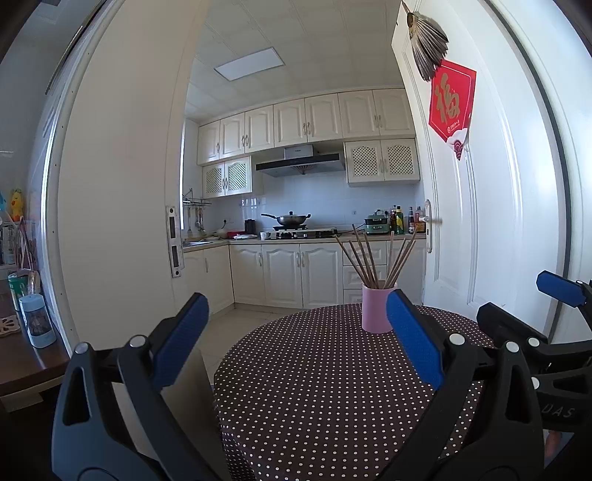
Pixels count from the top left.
(1) Find the real distance, not the image one, between the point at (306, 184) and the point at (273, 197).
a. 0.43 meters
b. 0.68 meters
Solution: a
(2) Which object has the greater depth, the point at (270, 238) or the point at (255, 360)?
a. the point at (270, 238)
b. the point at (255, 360)
Solution: a
(3) I'd like to know the distance between the point at (322, 208) and the point at (287, 151).
a. 1.36 meters
b. 0.73 meters
Solution: b
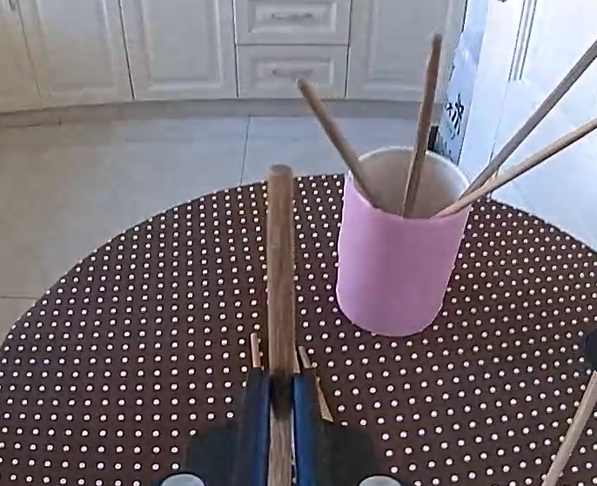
(4) Find the real distance, not the image one, between the point at (492, 120) and the point at (503, 266).
a. 0.54 meters
b. 0.33 meters
Solution: a
(5) Which object has the greater depth, the point at (198, 148) or the point at (561, 313)?
a. the point at (561, 313)
b. the point at (198, 148)
Solution: b
(6) I'd like to know the distance between the point at (568, 106) and the point at (198, 148).
a. 1.33 meters
b. 0.66 meters
Solution: a
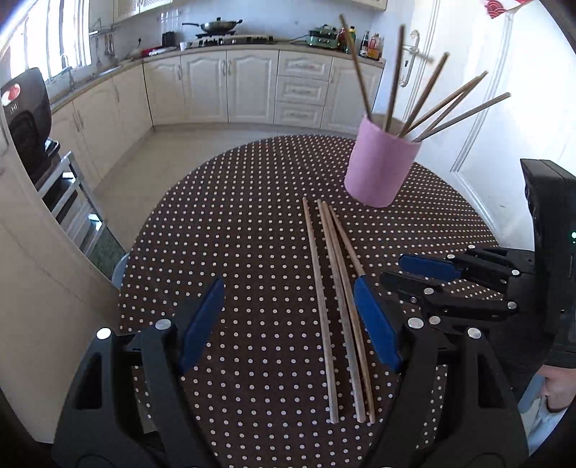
(7) Find the real distance, not the image one, between the point at (213, 387) and the point at (299, 122).
a. 3.03 meters
b. 4.90 meters
c. 1.87 meters
d. 1.16 meters
Solution: c
(8) Which object has the greater depth, the point at (143, 187) or the point at (213, 387)?
a. the point at (213, 387)
b. the point at (143, 187)
Solution: b
(9) I'd like to know the distance between the point at (107, 196) and the point at (143, 187).
a. 0.21 meters
b. 0.31 meters
Solution: b
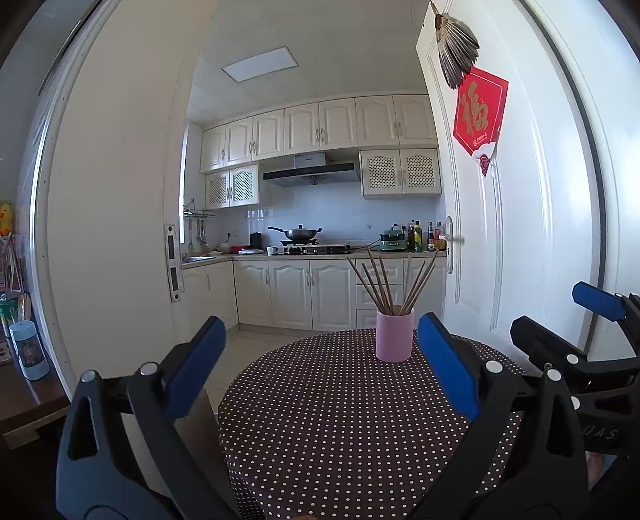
(10) Find the real distance, not the image one, between the point at (183, 319) and the point at (424, 129).
a. 1.24 meters
b. 4.16 meters
c. 2.27 meters
Solution: c
(11) Which object has the greater depth, the point at (315, 443) or the point at (396, 214)?
a. the point at (396, 214)
b. the point at (315, 443)
Solution: a
(12) I'd like to know the distance between the point at (358, 140) and the point at (315, 443).
a. 1.07 meters
b. 2.23 meters
Solution: b
